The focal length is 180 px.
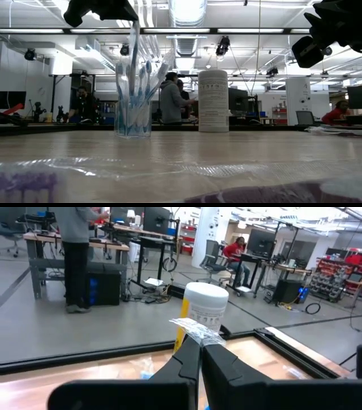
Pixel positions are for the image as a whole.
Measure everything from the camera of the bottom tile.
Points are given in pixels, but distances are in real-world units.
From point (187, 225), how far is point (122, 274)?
11.361 ft

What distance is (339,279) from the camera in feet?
15.188

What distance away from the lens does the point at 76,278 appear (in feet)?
7.204

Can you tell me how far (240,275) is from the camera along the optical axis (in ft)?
13.639

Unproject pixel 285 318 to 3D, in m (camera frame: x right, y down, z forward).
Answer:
(1.922, 0.164, 3.410)

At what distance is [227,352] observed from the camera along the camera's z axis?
8.1 centimetres

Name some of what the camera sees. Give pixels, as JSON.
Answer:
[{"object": "wrapped toothbrush", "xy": [197, 329]}]

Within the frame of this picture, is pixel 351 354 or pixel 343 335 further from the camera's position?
pixel 343 335

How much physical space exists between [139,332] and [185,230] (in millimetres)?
4224

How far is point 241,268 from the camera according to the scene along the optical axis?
4.133 metres

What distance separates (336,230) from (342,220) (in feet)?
0.722

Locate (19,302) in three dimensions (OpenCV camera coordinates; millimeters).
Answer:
(-2094, -98, 2327)

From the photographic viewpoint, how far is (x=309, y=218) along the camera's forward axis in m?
4.641

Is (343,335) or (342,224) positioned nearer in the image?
(343,335)

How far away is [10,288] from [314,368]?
3664mm

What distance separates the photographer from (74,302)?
2322mm

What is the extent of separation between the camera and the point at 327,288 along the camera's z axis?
4.793 metres

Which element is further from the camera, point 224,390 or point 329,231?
point 329,231
